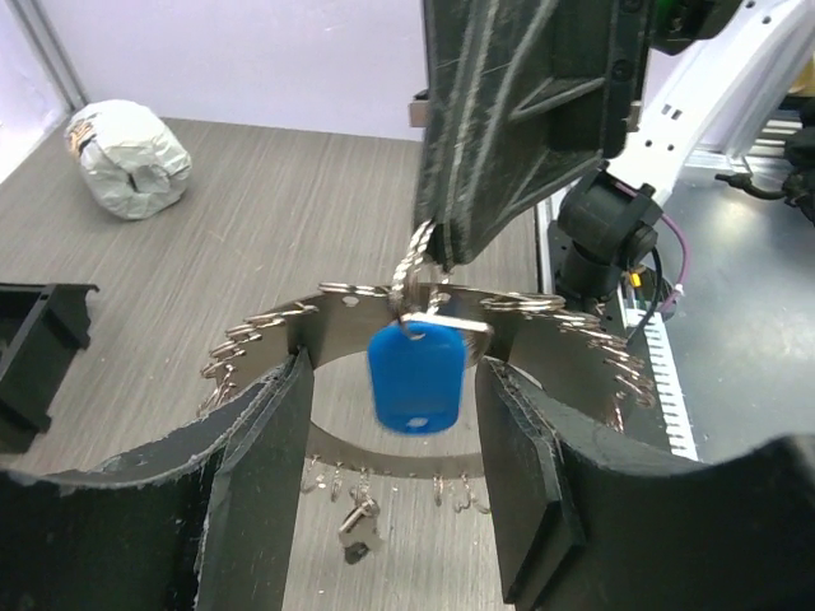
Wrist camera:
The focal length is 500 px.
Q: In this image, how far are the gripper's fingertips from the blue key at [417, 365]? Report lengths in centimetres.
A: The fingertips are 3.0 cm from the blue key at [417, 365].
